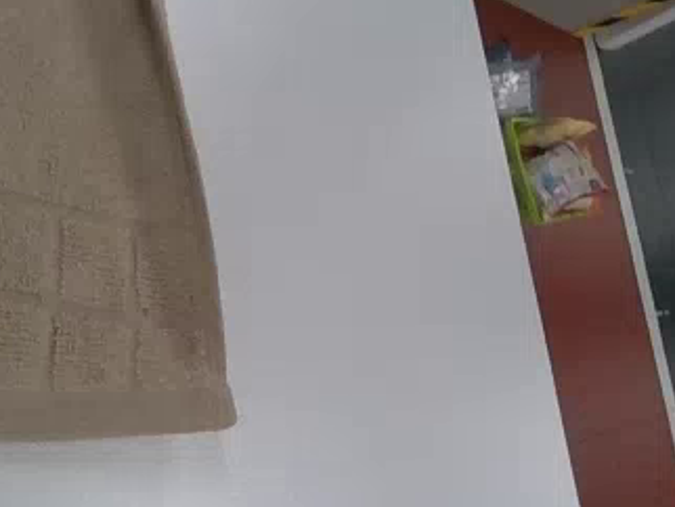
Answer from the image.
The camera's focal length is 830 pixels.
How big is the depth gap between the surface at <629, 80> and the surface at <533, 313>? -> 285.5 cm
What's the depth to the surface at <619, 390>? -> 257.4 cm
Does the surface at <34, 461> lie beyond 40 cm of the camera? (yes/no) -> no
what depth is the surface at <187, 112> at -> 30.9 cm
